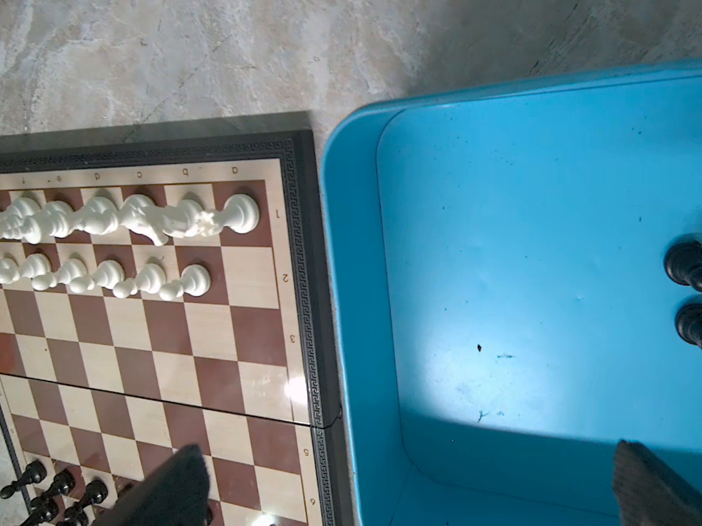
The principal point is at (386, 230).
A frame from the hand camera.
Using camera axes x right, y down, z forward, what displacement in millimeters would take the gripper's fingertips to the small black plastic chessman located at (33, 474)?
-279, 119, 212
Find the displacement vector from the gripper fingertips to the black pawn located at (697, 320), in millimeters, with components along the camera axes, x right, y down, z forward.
113, -19, 65
